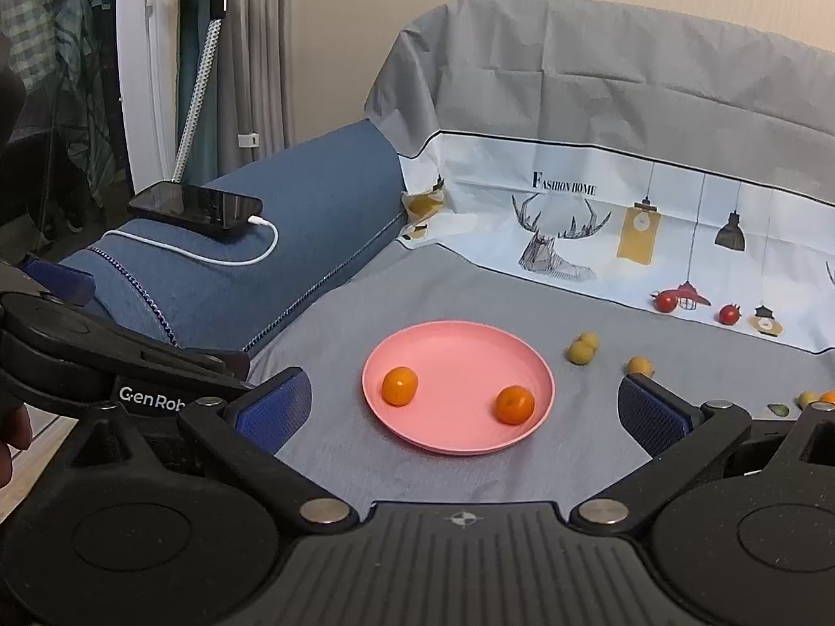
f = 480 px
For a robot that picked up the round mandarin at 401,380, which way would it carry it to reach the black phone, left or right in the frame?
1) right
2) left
2) left
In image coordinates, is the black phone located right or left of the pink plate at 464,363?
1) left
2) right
1) left
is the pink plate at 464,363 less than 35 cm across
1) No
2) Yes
2) Yes
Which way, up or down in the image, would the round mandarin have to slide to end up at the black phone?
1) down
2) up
2) up
